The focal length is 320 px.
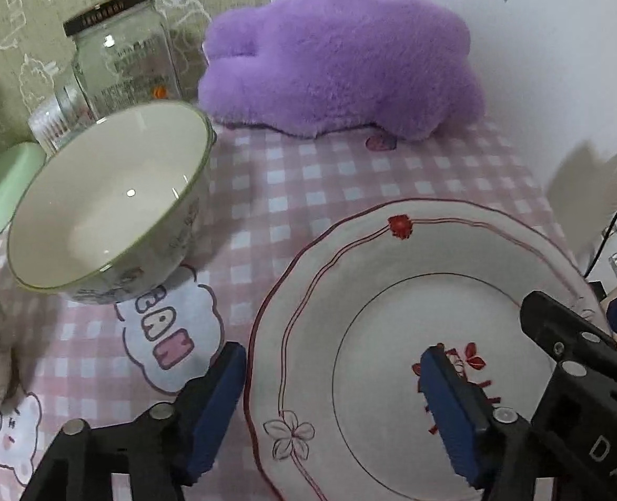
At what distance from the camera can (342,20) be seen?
0.175 m

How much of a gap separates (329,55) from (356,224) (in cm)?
12.4

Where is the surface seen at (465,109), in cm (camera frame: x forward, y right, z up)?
(20.8, 11.7, 10.9)

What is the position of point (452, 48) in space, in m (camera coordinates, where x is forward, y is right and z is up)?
(0.189, 0.103, 0.153)

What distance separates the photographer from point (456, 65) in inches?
7.53

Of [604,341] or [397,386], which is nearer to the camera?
[604,341]

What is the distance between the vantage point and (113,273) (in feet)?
0.341

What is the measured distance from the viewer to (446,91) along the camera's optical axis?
19.6 cm

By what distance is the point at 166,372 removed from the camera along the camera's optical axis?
0.469 ft

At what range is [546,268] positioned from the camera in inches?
5.21

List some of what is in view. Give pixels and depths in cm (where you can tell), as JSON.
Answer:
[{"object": "purple plush", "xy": [344, 60], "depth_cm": 18.6}, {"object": "glass jar", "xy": [123, 49]}, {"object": "large green-rimmed bowl", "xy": [107, 196], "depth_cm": 16.8}, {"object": "white plate", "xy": [433, 259], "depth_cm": 15.1}]

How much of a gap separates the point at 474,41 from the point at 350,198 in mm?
233

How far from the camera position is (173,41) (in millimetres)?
242

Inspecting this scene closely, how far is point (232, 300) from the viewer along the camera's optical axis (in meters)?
0.163

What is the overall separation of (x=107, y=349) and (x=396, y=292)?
0.524 feet

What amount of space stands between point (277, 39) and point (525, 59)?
0.270 m

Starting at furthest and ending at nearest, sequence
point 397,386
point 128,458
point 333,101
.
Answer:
point 333,101 > point 397,386 > point 128,458

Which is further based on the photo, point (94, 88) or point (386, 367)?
point (94, 88)
